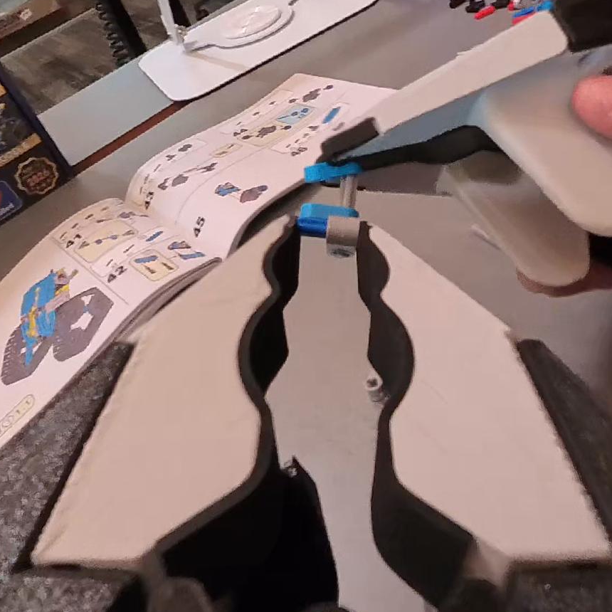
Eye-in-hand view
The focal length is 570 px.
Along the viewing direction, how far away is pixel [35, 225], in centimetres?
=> Roughly 43.9 cm from the viewpoint.
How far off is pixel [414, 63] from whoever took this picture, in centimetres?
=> The camera is 42.0 cm from pixel [414, 63].
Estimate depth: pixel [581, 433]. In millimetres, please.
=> Roughly 77 mm from the viewpoint.
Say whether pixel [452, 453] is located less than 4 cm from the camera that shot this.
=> No
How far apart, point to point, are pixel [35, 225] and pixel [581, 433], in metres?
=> Around 0.441 m.
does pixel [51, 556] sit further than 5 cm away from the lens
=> Yes
